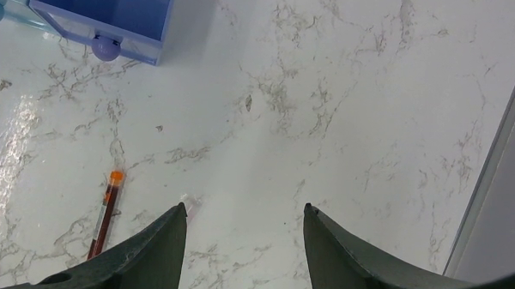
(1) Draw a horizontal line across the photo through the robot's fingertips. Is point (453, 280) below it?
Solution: yes
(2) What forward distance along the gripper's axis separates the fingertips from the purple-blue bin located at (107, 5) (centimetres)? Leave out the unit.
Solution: 18.6
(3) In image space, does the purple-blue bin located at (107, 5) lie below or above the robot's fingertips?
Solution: above
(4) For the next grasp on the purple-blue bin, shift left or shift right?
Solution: left
